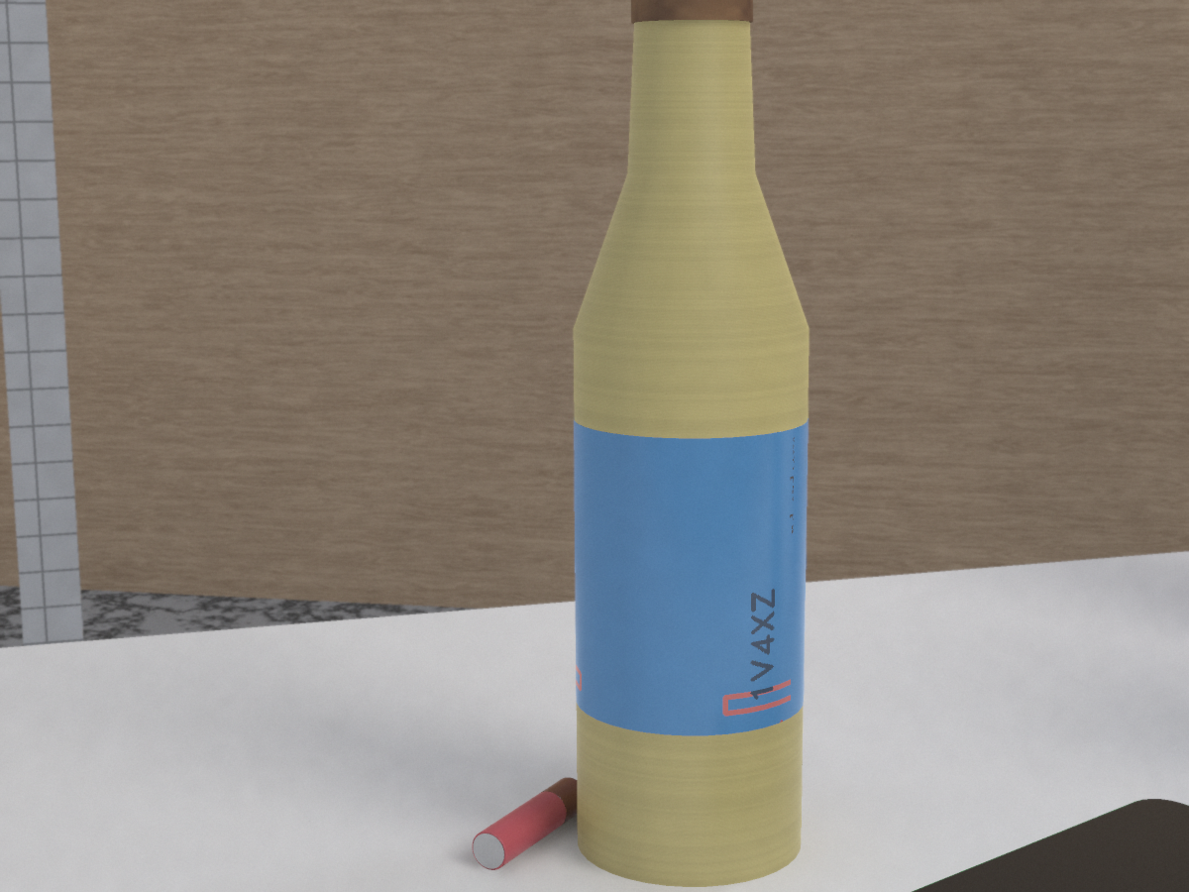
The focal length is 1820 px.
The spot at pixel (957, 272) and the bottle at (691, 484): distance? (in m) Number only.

2.96

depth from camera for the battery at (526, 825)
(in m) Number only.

0.48

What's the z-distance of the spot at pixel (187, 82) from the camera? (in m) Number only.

3.52

